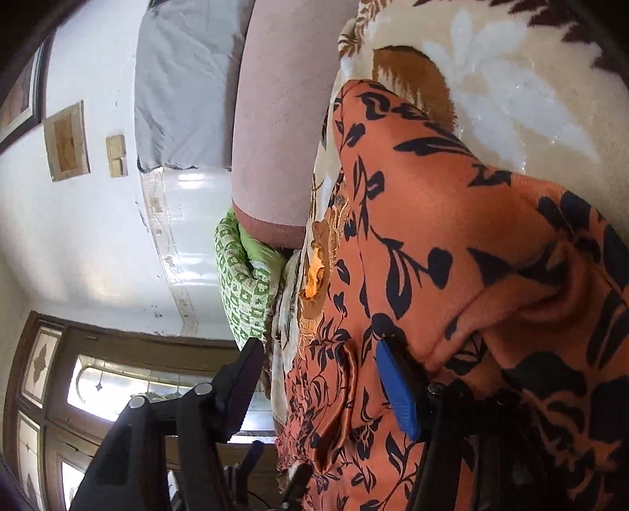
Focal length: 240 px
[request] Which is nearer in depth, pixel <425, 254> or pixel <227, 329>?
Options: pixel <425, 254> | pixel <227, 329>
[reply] pixel <425, 254>
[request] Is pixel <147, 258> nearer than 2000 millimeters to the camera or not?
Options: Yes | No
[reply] Yes
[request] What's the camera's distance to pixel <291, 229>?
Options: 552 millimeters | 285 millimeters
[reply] 552 millimeters
